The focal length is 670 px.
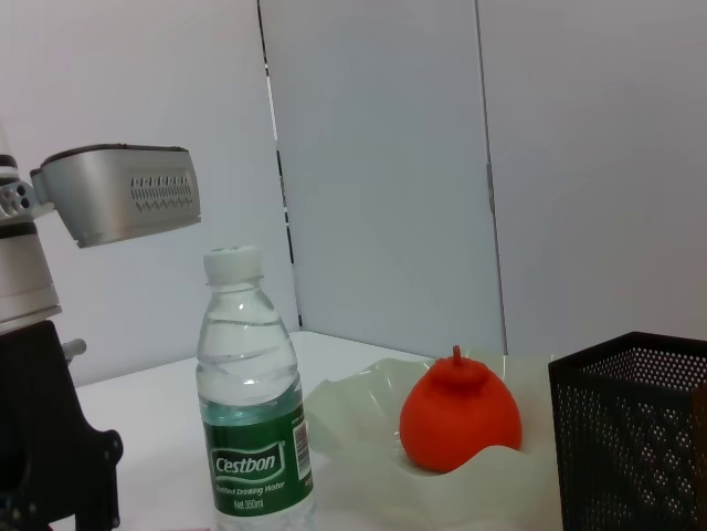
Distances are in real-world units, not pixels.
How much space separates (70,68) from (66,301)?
0.28 metres

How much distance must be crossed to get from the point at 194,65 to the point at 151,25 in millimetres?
70

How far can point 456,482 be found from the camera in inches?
14.55

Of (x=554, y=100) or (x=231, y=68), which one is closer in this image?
(x=554, y=100)

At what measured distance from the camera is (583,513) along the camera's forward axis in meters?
0.33

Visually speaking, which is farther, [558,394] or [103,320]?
[103,320]

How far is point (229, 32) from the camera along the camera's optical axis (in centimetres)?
91.9

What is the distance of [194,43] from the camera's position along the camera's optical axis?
0.89 meters

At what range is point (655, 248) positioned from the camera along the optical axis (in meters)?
0.53

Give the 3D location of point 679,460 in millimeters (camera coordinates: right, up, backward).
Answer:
(132, -80, -280)

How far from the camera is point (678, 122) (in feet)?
1.62

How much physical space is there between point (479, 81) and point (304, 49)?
313 millimetres

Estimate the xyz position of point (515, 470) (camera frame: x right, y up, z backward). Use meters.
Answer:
(0.084, -0.110, -0.365)

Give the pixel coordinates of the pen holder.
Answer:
(635, 433)

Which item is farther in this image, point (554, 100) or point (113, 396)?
point (113, 396)

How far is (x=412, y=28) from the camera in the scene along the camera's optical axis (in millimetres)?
700

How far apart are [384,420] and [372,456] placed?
0.473ft

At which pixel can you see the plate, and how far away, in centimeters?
(354, 415), 51.0 centimeters

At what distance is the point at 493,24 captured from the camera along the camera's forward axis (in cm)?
61.4

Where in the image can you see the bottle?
[255,425]
